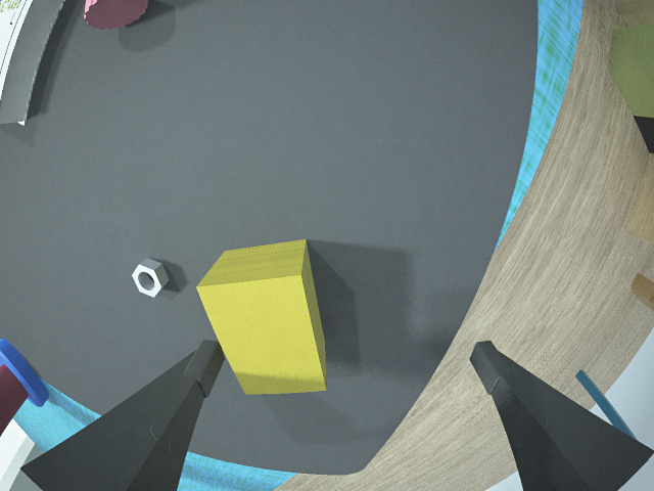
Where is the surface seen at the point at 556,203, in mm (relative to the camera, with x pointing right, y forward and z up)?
(952, 813, 176)

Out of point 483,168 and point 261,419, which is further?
point 261,419

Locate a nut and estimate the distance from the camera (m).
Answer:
[146, 281], 0.092 m

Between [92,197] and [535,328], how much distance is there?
1.613 metres

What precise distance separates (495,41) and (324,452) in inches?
9.58

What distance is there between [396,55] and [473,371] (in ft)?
4.847

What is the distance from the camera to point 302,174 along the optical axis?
82mm

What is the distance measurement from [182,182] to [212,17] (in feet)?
0.194

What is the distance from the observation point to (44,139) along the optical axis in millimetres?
68

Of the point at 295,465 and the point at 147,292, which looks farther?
the point at 295,465

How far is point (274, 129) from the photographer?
0.077 m

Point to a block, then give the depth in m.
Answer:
(268, 317), 0.071 m

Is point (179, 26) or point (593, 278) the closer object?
point (179, 26)

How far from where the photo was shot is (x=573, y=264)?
3.042 feet

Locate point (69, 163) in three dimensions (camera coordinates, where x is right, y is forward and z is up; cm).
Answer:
(-11.2, 7.4, 3.6)

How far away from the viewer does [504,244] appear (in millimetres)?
874

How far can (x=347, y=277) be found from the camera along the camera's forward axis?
0.316 feet

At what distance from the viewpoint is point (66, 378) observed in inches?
5.11

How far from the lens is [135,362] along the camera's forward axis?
4.50 inches
